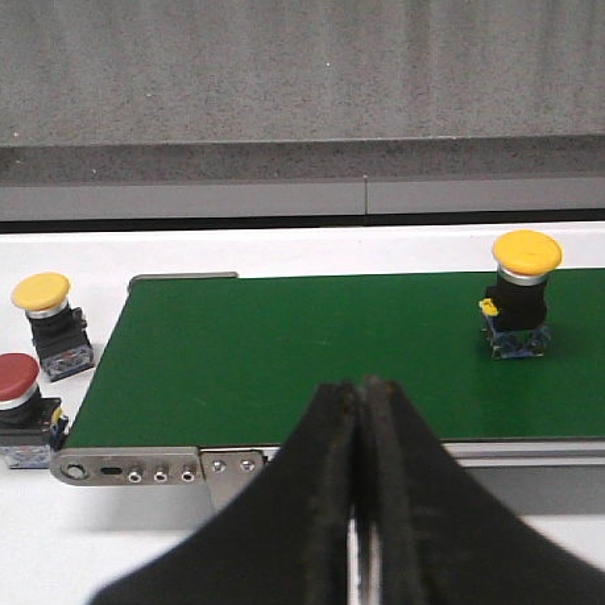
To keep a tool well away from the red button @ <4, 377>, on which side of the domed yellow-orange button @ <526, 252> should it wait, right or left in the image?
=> right
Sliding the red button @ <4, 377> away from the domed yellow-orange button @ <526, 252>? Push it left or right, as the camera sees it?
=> left
